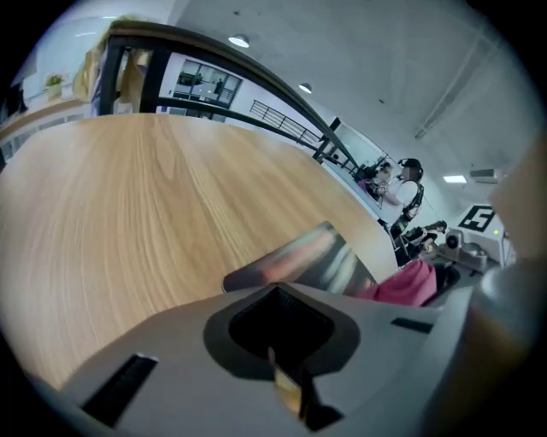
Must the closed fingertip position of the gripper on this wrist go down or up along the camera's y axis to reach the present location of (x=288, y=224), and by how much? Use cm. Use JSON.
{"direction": "up", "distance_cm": 4.6}

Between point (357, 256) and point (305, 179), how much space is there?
24.8 centimetres

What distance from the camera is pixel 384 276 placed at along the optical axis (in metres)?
0.242

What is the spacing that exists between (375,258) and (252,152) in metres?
0.418

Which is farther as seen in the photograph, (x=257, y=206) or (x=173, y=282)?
(x=257, y=206)

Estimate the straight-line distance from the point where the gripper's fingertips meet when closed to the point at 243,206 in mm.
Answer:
96

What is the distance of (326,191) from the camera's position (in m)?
0.397

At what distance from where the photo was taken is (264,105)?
15.900 ft

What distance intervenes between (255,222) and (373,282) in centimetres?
25.2

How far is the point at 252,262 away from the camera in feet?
0.383

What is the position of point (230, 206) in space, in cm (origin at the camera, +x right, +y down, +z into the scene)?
(-5.1, -1.4, 14.8)

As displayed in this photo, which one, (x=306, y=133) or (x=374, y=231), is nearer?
(x=374, y=231)

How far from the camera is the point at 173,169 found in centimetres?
13.7

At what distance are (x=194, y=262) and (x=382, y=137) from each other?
18.077 ft

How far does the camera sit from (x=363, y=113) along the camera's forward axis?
299.4cm

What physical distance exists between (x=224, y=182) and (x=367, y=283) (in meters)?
0.291

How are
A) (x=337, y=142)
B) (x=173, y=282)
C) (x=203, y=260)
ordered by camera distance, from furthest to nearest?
(x=337, y=142) → (x=203, y=260) → (x=173, y=282)

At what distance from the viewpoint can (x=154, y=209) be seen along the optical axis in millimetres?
95

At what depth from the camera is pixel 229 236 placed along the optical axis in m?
0.122

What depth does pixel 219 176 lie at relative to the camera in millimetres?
174

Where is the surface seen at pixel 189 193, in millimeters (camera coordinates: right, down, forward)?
(-94, -29, 128)

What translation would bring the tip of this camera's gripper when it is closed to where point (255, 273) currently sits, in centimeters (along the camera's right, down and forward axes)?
(-2.4, -0.4, 0.0)

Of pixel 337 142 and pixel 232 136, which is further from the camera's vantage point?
pixel 337 142

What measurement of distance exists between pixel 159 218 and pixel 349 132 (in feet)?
21.124

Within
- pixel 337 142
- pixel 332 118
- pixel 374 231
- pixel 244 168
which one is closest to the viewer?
pixel 244 168

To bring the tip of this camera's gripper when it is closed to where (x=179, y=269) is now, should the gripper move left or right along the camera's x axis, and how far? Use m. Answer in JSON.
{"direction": "left", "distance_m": 0.078}

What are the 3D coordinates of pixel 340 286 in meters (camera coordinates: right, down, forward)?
(0.091, 0.092, 0.152)
